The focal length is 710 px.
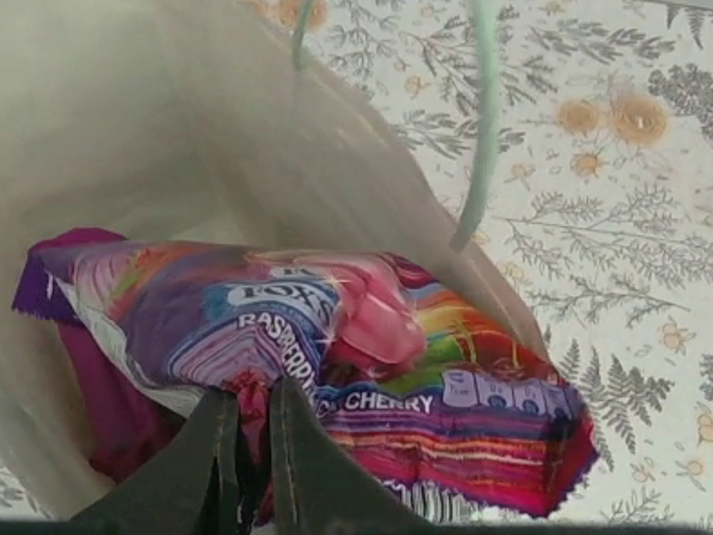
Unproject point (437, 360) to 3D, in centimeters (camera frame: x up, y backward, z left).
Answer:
(-2.2, -16.5, -1.8)

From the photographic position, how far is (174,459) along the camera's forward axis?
0.092 meters

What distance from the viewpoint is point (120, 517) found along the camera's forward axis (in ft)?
0.235

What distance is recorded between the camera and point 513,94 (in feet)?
1.756

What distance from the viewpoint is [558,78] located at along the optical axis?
0.543 meters

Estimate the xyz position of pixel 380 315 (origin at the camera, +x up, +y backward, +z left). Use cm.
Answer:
(-1.1, -16.6, -0.5)

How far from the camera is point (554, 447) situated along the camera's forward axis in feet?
0.526

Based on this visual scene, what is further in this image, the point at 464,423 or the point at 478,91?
the point at 478,91

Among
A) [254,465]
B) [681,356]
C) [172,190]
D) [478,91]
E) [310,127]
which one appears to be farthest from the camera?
[478,91]

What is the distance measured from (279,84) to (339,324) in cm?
13.6

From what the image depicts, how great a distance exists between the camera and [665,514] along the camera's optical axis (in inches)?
17.02

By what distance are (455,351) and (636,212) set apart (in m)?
0.381

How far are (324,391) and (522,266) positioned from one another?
0.352m

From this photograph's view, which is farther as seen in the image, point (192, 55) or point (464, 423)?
point (192, 55)

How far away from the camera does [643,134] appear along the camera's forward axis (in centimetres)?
53.0

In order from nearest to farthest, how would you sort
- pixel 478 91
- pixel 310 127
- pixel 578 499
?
1. pixel 310 127
2. pixel 578 499
3. pixel 478 91

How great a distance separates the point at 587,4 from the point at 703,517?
0.377m

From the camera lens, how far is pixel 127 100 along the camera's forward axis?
0.307 meters

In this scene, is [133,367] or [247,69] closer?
[133,367]

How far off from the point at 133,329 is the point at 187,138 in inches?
8.32

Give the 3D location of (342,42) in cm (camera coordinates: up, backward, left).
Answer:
(17.0, -54.3, 1.1)

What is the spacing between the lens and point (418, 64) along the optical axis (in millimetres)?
540
